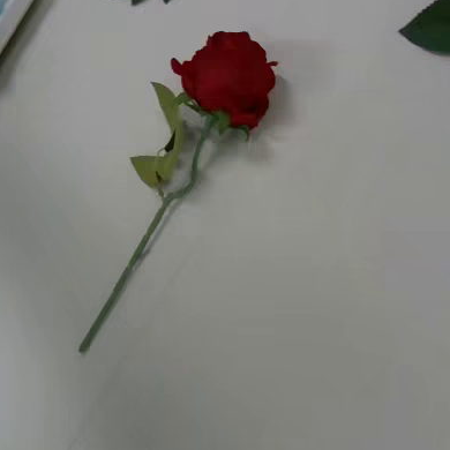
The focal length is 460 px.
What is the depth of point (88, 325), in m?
0.441
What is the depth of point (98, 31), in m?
0.550
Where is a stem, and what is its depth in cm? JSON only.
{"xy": [120, 286], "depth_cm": 43.1}
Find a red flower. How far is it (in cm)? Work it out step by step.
Location: (239, 76)
Endpoints: (203, 47), (264, 113)
Size in the image = √((264 − 203)² + (113 − 47)²) = 90 px
Real size ≈ 7.1 cm
Depth = focal length × real size ÷ size in the image = 460 × 7.1 ÷ 90 = 36.3 cm
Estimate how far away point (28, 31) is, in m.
0.638
